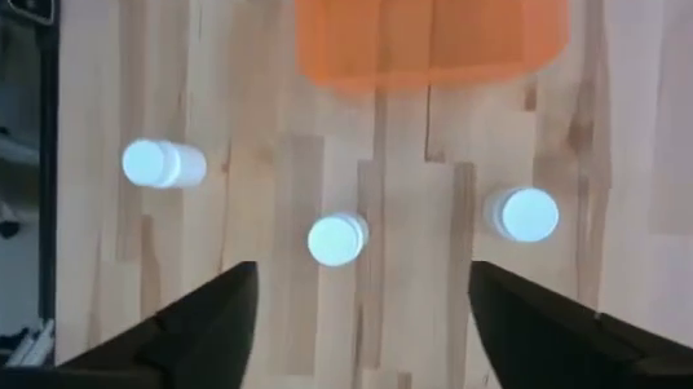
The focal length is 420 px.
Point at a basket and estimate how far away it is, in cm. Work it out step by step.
Pixel: (431, 30)
Edge pixels: (296, 38), (568, 38)
Apparent size = 568 - 296 = 272 px
True size ≈ 21.8 cm
Distance from the camera = focal length × true size / apparent size = 420 × 21.8 / 272 = 33.7 cm
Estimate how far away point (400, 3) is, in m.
0.357
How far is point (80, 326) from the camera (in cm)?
42.6
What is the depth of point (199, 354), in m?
0.068
